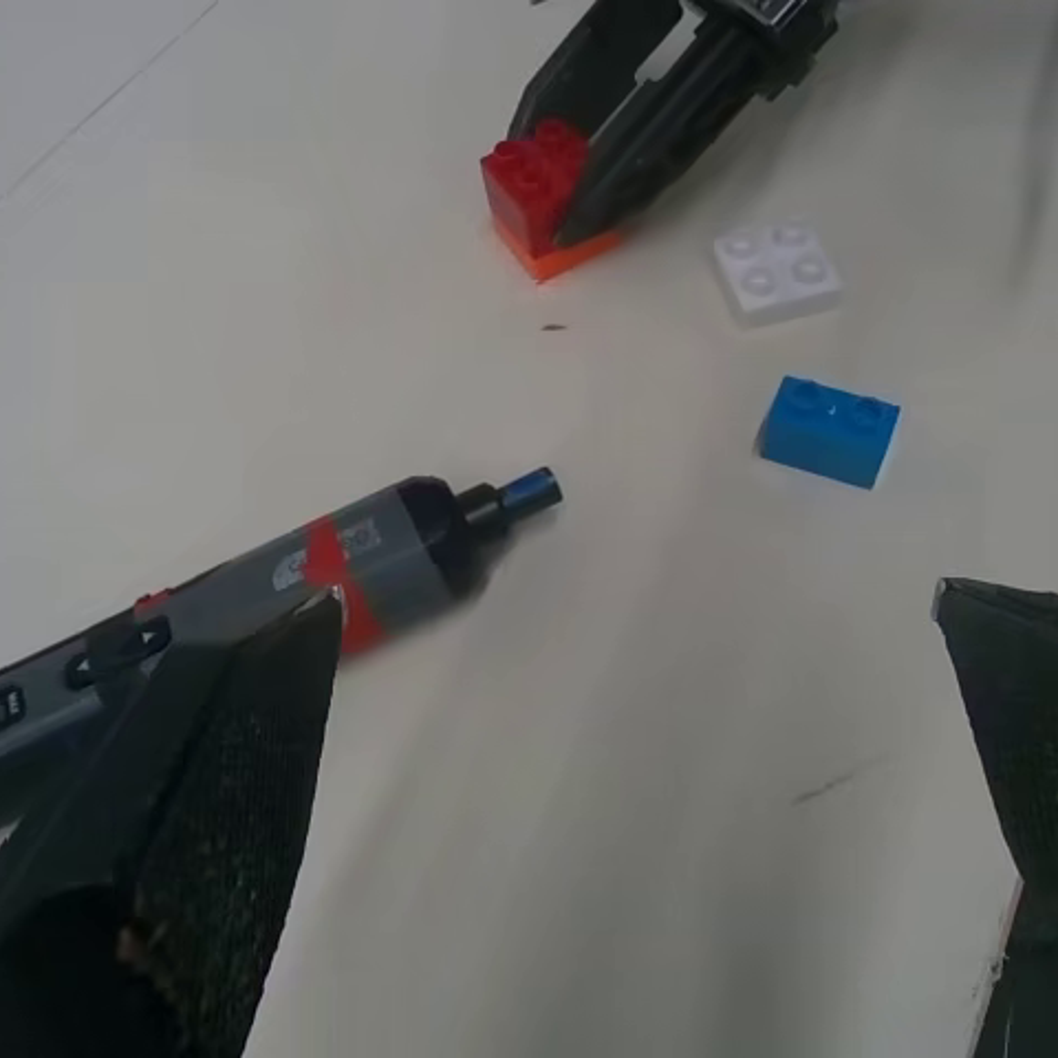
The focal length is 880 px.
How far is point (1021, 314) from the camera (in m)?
0.26
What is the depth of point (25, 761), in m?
0.19
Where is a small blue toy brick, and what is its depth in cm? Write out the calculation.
Location: (827, 430)
Edges: (767, 413), (886, 448)
Size in the image = sqrt((886 - 767)**2 + (448 - 413)**2) = 124 px
Actual size ~ 3.1 cm
Distance = focal length * actual size / size in the image = 880 * 3.1 / 124 = 22.0 cm
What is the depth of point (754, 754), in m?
0.21
